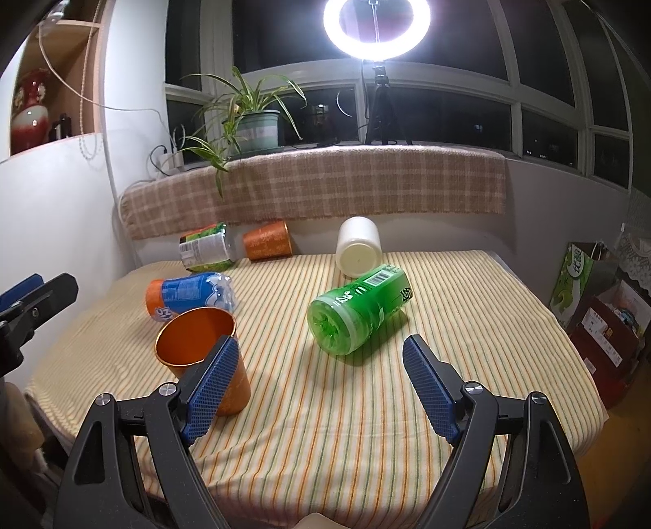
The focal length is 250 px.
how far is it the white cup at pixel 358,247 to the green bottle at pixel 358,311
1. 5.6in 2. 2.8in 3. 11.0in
1
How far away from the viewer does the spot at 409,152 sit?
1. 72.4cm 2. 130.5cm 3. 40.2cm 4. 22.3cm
3
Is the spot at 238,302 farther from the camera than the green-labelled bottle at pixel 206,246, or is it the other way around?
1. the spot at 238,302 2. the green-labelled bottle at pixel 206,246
2
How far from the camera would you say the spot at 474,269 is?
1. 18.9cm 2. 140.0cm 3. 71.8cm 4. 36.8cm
4
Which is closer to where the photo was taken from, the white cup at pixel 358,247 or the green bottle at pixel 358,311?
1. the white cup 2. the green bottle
2
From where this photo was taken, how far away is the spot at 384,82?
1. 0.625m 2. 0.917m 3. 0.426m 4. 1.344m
3
